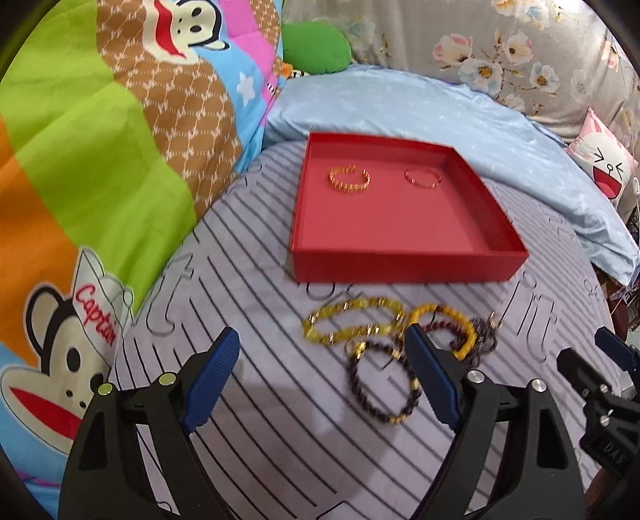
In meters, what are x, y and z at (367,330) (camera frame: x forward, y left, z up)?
(0.196, -0.040, -0.058)

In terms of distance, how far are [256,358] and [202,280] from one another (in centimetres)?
9.8

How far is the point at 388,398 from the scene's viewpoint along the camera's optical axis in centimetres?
16.4

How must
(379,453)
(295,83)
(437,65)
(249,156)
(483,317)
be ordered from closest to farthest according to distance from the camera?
(379,453) < (483,317) < (249,156) < (295,83) < (437,65)

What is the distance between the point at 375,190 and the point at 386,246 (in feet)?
0.335

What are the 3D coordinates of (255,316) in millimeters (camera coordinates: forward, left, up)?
(206, 56, -49)

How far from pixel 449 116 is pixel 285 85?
479mm

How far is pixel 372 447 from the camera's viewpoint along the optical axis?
0.458 ft

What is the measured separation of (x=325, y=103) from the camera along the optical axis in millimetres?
466

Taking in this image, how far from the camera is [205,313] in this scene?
0.204 metres

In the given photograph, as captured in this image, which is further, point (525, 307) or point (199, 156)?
point (199, 156)

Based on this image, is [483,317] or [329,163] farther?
[329,163]

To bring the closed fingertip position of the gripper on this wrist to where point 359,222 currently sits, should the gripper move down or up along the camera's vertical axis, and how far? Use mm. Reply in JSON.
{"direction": "up", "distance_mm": 78}

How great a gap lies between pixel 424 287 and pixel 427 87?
916 mm

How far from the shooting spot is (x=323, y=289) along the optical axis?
0.224m

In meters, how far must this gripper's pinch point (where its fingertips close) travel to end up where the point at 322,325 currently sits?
0.075

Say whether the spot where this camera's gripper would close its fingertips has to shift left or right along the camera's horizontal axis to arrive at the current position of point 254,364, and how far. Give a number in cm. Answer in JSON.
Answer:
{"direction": "left", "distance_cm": 5.2}

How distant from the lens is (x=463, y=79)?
2.464 feet

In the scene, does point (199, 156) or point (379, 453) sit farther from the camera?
point (199, 156)

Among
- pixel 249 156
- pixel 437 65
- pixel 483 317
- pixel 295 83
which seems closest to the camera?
pixel 483 317

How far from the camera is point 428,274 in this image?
8.31 inches

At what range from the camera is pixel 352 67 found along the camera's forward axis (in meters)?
0.820

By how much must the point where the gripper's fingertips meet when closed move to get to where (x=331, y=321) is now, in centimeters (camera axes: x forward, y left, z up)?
(7.5, -1.0, -1.7)

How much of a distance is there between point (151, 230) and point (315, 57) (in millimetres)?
884

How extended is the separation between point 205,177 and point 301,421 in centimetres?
29.0

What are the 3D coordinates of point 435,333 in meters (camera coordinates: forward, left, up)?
(0.196, -0.104, -0.065)

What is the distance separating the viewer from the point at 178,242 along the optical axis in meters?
0.255
